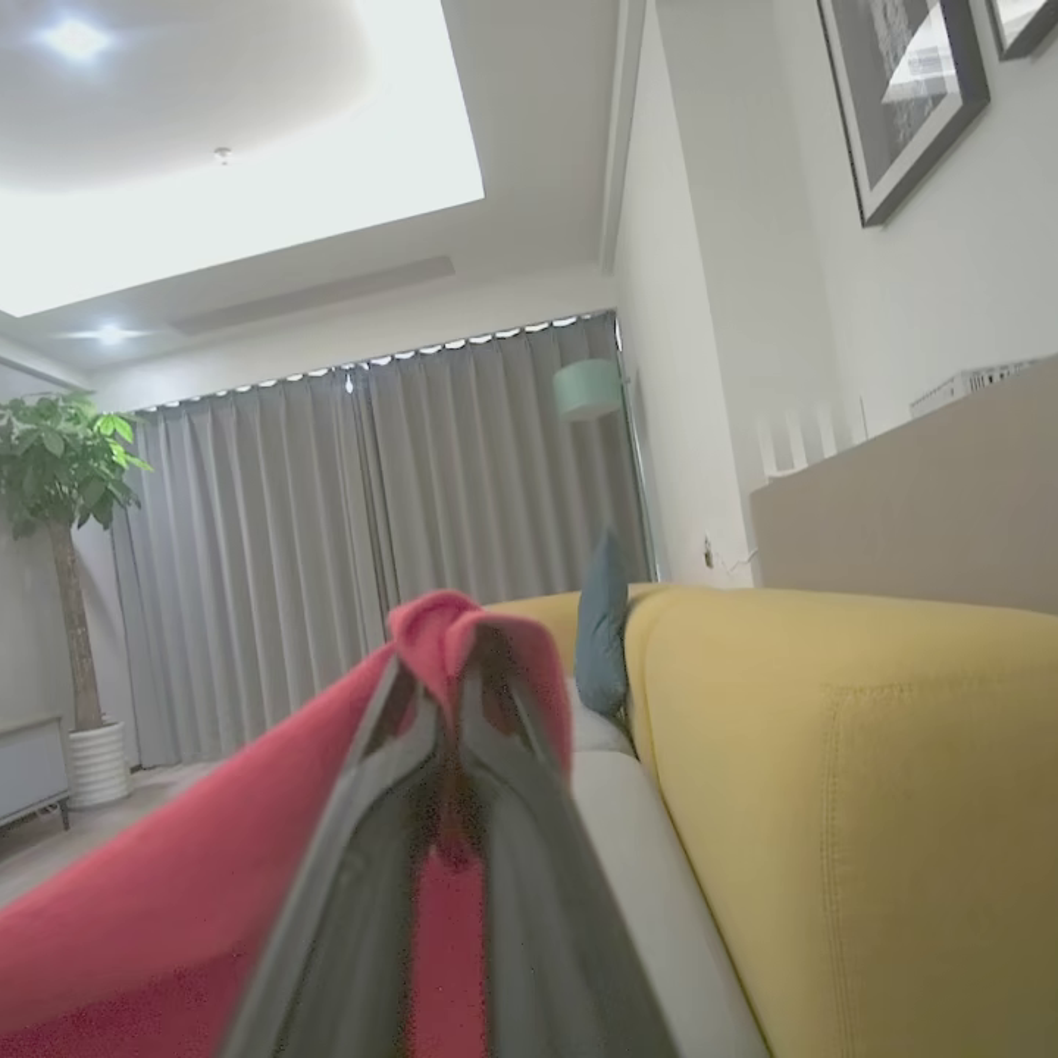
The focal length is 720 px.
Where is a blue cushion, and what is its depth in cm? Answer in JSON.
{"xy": [603, 589], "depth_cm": 190.8}
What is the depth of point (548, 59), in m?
2.305
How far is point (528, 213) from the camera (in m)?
3.229
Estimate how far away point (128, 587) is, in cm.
416.8
